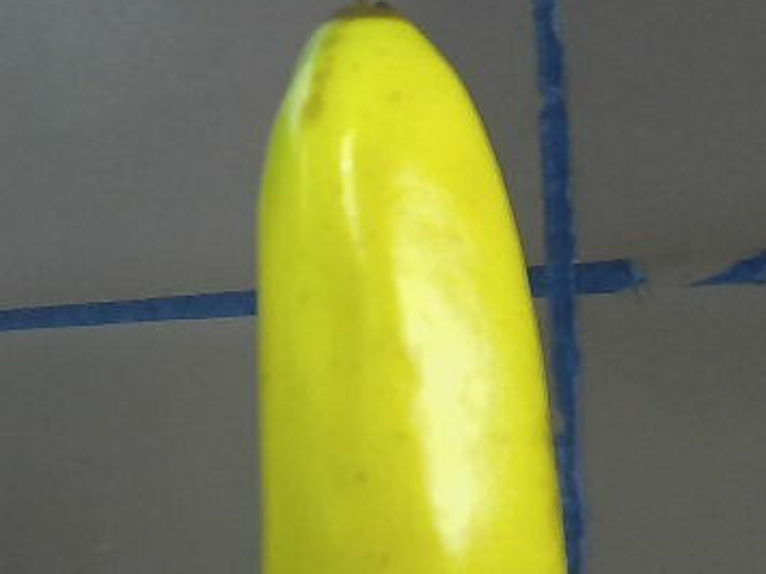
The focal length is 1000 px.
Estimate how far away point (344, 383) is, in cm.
11.9
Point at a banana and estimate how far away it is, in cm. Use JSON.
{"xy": [413, 544], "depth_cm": 11.2}
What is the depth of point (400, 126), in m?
0.131
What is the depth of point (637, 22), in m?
0.312
